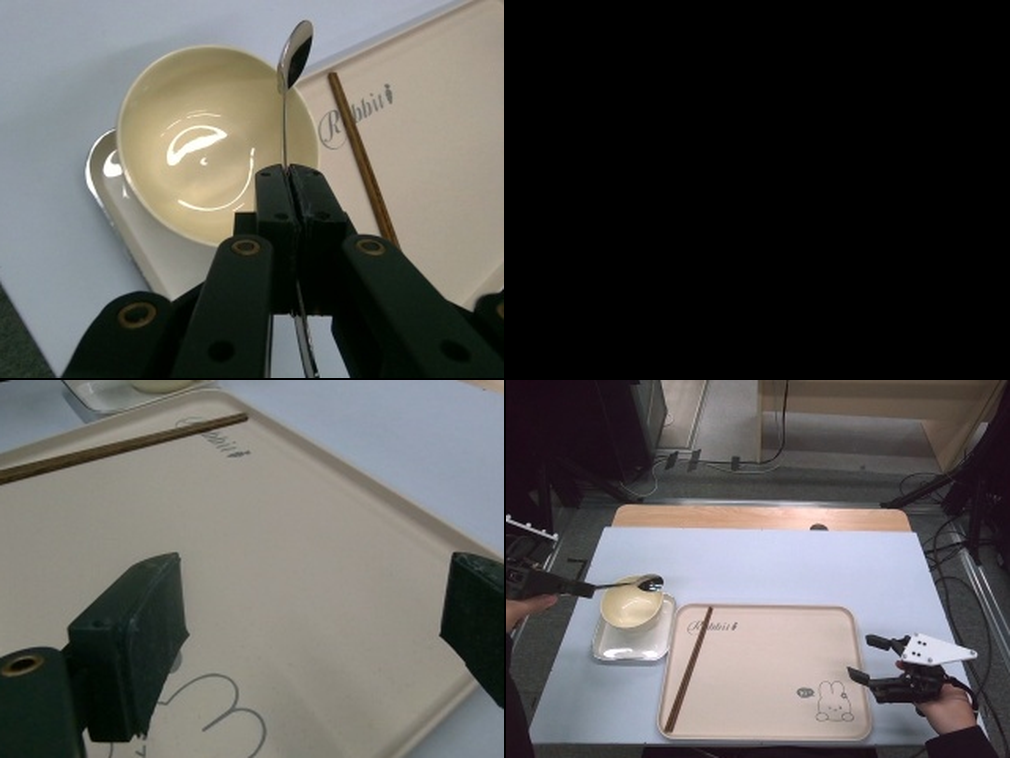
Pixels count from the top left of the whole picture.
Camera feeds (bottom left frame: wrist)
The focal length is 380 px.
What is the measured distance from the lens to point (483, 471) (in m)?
0.28

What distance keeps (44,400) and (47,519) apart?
0.823 feet

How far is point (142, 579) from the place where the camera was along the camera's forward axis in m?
0.09

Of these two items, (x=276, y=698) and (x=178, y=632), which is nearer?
(x=178, y=632)

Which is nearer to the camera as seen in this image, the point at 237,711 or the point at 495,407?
the point at 237,711

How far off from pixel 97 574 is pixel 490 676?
0.23m

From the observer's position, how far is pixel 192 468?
1.068 ft

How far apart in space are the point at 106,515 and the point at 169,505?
4.6cm

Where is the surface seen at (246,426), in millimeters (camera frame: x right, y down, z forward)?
(-4, -136, 366)

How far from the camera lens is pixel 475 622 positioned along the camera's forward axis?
86mm

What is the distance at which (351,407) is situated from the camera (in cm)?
38.3

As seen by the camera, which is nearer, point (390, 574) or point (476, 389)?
point (390, 574)

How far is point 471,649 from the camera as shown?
0.289 ft

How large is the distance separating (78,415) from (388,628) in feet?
1.31

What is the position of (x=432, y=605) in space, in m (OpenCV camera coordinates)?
(0.099, 0.020, 0.200)

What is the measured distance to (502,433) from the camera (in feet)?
1.04

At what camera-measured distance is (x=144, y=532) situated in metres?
0.28
